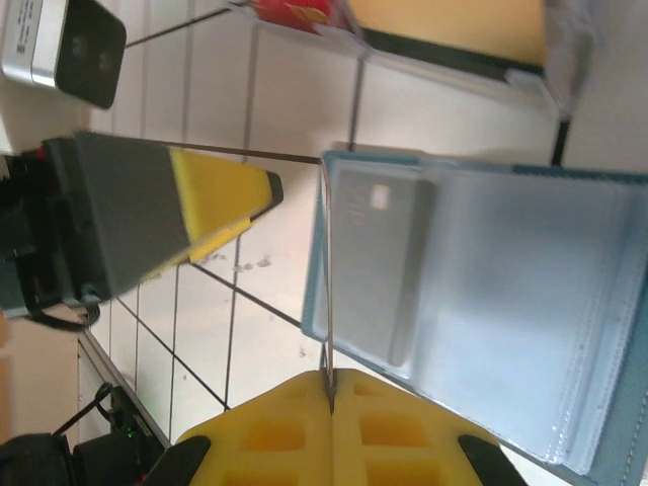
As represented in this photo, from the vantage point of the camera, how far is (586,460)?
0.430ft

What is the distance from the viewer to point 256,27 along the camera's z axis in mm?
263

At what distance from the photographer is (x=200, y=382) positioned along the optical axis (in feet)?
1.152

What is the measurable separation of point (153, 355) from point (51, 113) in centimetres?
31.8

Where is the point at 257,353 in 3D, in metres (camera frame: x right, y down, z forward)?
(-0.047, 0.075, 0.282)

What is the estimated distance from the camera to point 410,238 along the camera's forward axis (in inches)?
6.83

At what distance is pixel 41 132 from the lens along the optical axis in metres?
0.167

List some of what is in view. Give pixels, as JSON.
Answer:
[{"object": "thin credit card", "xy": [326, 263]}]

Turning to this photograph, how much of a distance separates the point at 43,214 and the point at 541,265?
176 mm

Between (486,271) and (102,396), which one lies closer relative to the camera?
(486,271)

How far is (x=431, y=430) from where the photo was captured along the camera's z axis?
2.52 inches

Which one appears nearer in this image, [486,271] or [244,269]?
[486,271]

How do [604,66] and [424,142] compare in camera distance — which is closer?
[604,66]

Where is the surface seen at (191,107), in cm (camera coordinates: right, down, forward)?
(-11.1, -11.7, 33.5)

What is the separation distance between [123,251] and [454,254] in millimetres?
123

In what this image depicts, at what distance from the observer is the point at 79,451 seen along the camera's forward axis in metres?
0.410

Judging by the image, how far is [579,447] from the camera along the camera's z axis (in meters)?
0.132

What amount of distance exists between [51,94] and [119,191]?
73mm
